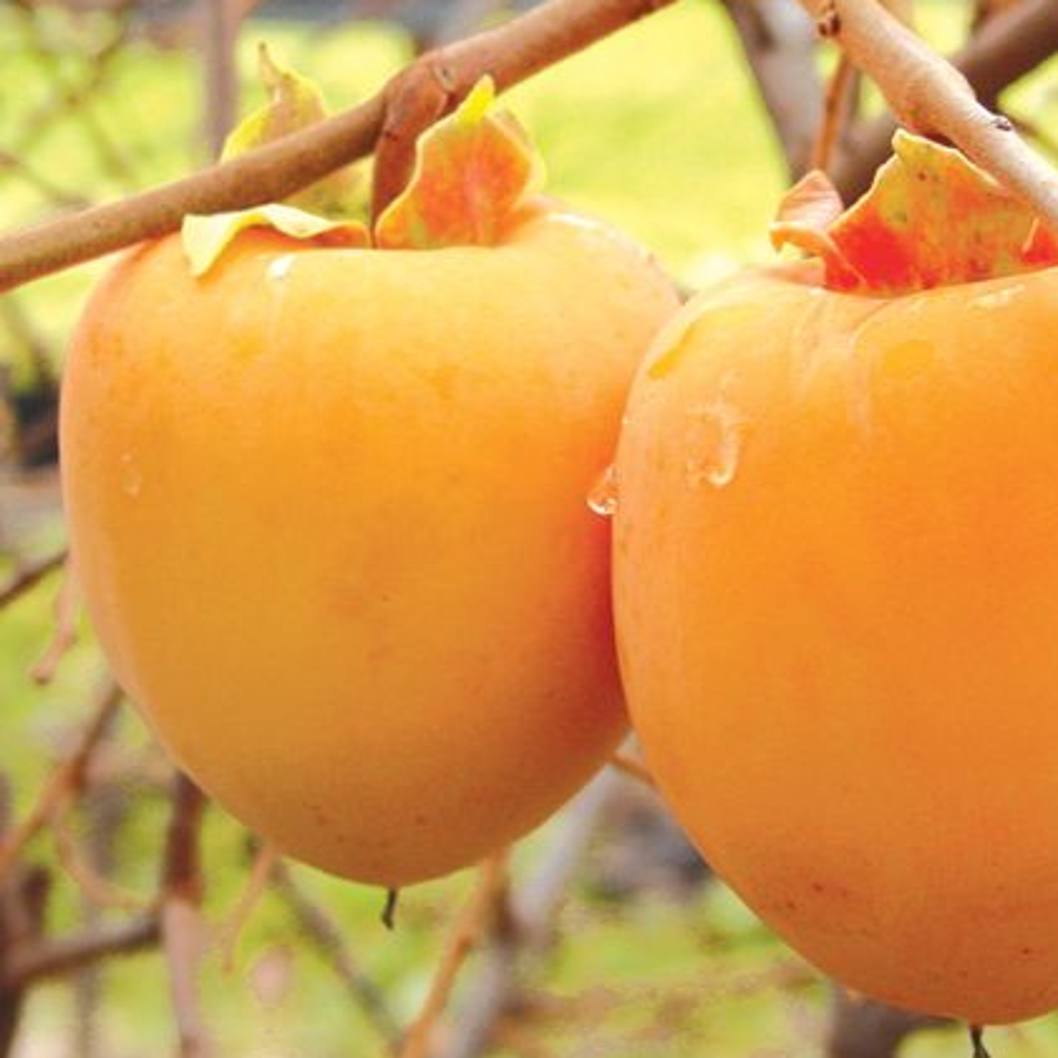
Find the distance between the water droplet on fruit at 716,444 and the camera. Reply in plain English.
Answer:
About 300 millimetres.
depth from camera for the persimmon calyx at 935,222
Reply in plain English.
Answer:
311 millimetres, roughly.
